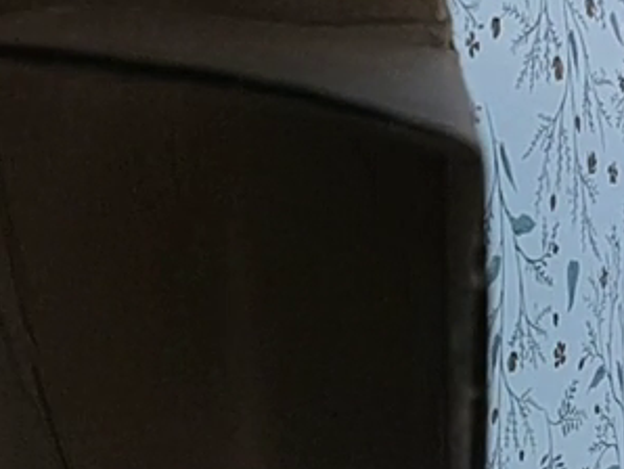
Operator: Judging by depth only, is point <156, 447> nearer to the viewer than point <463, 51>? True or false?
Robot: true
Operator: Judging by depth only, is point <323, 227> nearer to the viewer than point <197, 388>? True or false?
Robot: true
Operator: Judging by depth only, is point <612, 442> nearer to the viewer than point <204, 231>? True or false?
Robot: false
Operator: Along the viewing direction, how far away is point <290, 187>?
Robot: 13.0 cm
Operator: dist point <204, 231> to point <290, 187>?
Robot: 2.2 cm
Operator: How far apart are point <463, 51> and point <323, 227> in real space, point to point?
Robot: 22.2 cm
